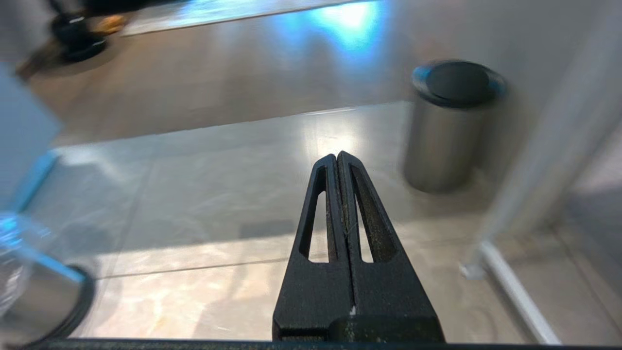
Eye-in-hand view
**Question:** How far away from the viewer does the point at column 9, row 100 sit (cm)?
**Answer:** About 92.9 cm.

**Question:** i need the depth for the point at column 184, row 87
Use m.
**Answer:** 1.391 m from the camera.

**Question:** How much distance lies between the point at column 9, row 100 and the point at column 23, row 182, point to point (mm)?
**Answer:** About 250 mm.

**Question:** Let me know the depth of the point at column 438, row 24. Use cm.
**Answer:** 149.5 cm from the camera.

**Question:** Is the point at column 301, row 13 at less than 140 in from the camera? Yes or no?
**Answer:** yes

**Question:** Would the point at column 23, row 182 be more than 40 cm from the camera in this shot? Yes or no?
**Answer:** yes

